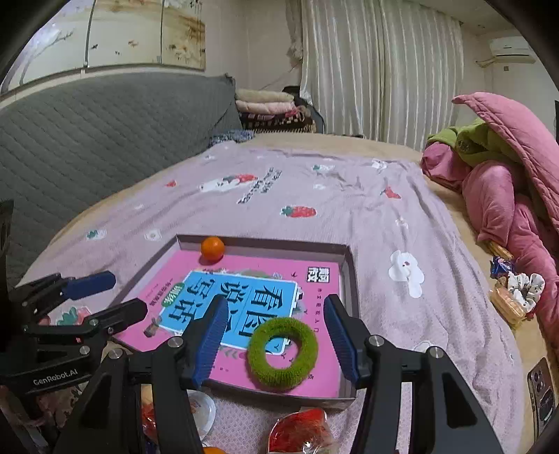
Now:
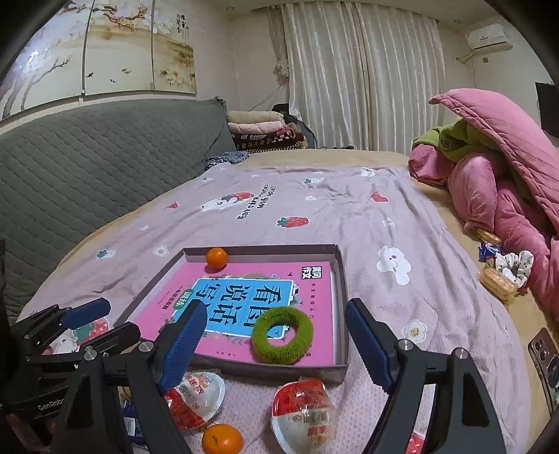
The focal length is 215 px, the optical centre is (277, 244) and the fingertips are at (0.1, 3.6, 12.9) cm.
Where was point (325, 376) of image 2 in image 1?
[328, 405]
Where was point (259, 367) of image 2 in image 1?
[254, 390]
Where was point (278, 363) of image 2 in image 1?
[277, 388]
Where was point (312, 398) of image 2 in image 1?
[315, 436]
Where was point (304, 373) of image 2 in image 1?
[306, 403]
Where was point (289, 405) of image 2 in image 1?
[288, 443]
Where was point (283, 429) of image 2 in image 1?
out of view
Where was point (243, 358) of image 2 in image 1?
[237, 376]
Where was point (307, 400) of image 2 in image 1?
[309, 439]
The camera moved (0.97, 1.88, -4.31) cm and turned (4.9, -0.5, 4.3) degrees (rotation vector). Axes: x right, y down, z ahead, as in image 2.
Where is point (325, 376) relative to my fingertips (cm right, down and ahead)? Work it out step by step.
Same point in image 1: (328, 405)
Lens distortion: too large to triangulate
Depth by eye ≈ 17.0 cm
Right of the camera ≈ 4.4 cm
Down from the camera ≈ 12.3 cm
From the fingertips = (right, down, depth) − fingertips = (4.4, 12.3, 17.0) − (0.1, 3.6, 12.9) = (4.3, 8.7, 4.1) cm
Is that point where the fingertips would close? no
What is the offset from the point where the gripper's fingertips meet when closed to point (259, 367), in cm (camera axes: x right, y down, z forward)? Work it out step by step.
Same point in image 1: (254, 390)
Lens distortion: too large to triangulate
Depth by eye ≈ 17.5 cm
Right of the camera ≈ -1.7 cm
Down from the camera ≈ 11.3 cm
From the fingertips = (right, down, depth) − fingertips = (-1.7, 11.3, 17.5) − (0.1, 3.6, 12.9) = (-1.8, 7.7, 4.6) cm
Is that point where the fingertips would close? no
